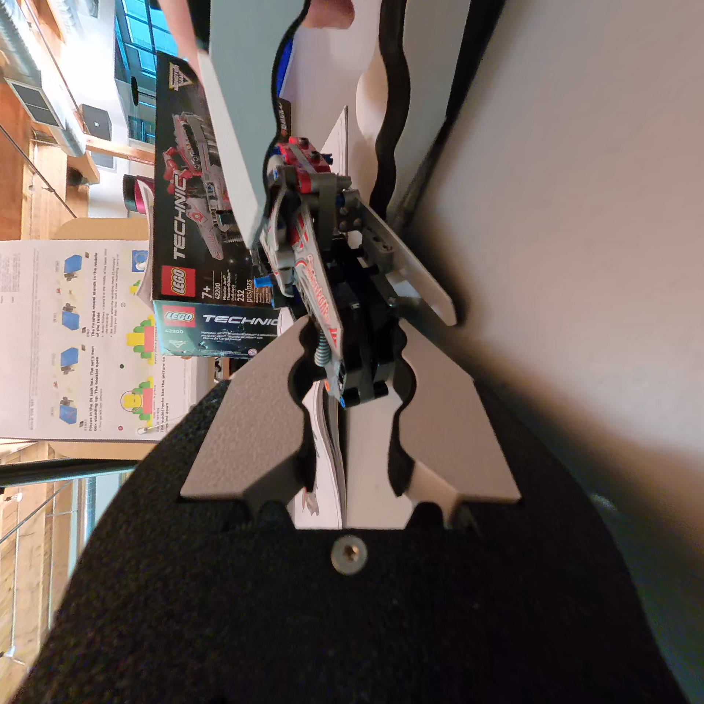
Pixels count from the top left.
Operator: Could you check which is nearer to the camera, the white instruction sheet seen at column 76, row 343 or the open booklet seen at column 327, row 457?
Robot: The open booklet.
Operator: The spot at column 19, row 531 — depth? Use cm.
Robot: 423.2 centimetres.
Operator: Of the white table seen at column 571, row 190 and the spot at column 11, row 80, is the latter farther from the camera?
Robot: Yep.
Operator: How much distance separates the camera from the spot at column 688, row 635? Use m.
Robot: 0.064 metres.
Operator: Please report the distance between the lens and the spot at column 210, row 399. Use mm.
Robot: 87 millimetres.
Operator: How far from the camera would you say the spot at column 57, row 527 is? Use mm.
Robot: 4545 millimetres.
